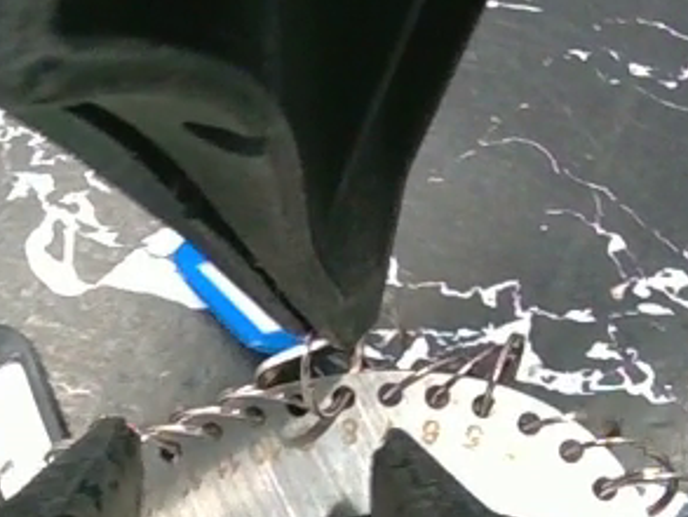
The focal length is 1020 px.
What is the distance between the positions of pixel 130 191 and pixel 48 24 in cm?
6.9

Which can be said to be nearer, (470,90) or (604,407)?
(604,407)

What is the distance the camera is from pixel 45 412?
201 mm

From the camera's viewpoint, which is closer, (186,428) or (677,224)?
(186,428)

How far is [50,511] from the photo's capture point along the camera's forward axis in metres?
0.10

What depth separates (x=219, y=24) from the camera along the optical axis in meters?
0.09

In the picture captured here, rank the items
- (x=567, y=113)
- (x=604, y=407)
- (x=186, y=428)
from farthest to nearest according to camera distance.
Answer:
(x=567, y=113), (x=604, y=407), (x=186, y=428)

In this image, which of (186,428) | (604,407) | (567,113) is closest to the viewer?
(186,428)

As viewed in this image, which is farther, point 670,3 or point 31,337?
point 670,3

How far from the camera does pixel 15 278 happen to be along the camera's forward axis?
0.22 meters

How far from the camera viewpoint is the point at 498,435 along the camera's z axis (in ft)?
0.59

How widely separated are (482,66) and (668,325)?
73 mm

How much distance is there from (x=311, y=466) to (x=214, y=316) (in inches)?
1.75

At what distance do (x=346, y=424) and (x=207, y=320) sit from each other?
0.145 feet

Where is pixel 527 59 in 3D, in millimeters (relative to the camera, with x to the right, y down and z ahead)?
(41, -45, 237)

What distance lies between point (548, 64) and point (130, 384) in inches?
4.61

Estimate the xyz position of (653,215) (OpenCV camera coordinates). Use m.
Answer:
(0.064, -0.009, 0.216)

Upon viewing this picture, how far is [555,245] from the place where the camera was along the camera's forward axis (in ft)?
0.70

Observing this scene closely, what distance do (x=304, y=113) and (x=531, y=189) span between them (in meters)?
0.11

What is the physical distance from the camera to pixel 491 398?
0.18 metres

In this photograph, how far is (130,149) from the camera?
11.1cm

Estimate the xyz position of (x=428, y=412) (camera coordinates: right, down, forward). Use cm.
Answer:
(1.5, 2.8, 18.4)

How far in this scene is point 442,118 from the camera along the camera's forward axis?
231mm
